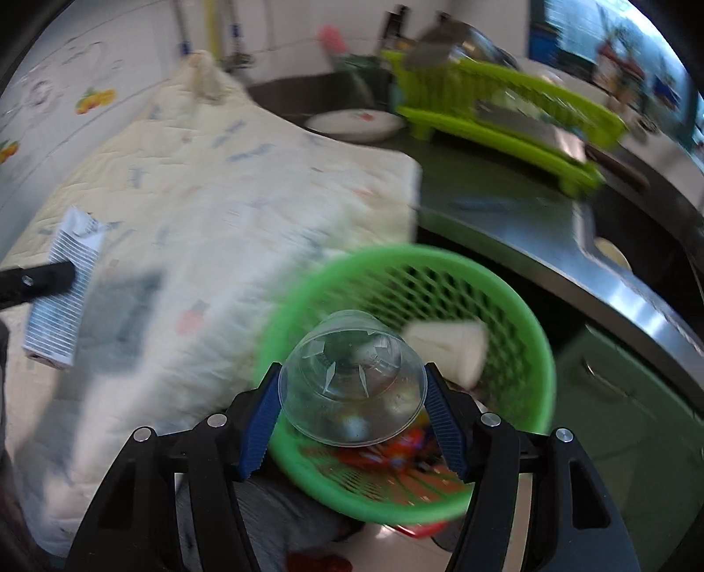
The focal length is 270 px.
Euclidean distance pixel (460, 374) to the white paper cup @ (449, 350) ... 1 inch
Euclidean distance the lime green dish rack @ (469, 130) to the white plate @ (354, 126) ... 9 inches
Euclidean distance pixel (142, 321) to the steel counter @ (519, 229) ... 17 inches
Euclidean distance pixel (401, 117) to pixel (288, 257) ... 16 inches
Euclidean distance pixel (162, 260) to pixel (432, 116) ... 18 inches
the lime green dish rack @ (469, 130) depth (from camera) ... 14 inches
